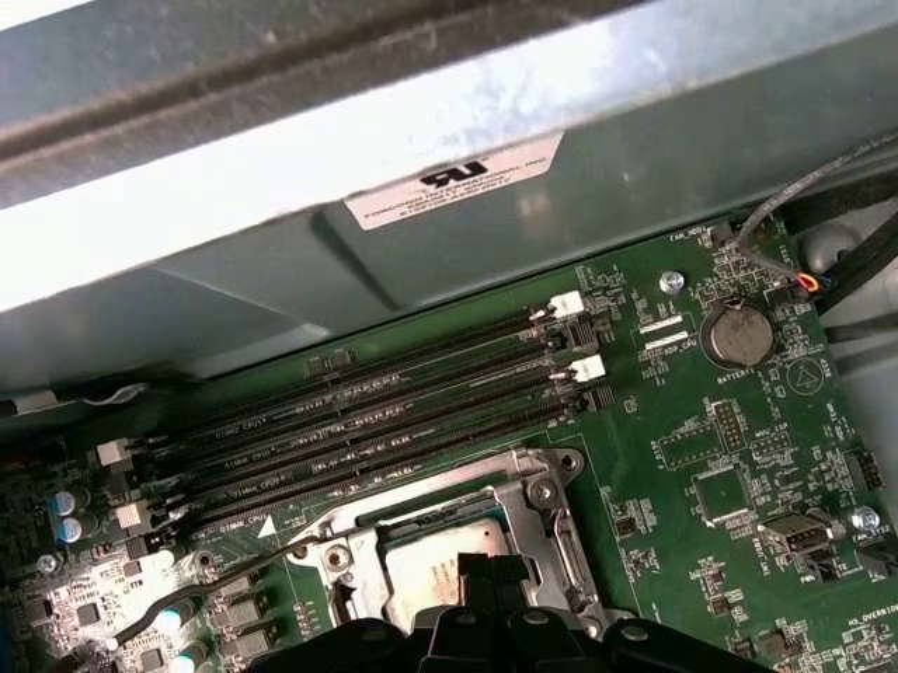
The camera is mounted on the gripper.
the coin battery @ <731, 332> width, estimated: 1 inch
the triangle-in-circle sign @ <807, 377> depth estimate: 7 inches
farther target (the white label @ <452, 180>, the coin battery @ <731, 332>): The coin battery
